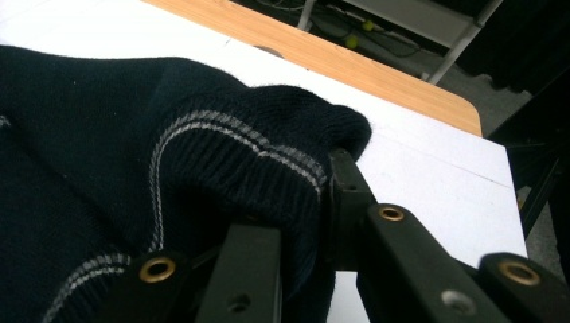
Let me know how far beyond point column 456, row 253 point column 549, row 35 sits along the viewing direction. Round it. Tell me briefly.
Close to 132 cm.
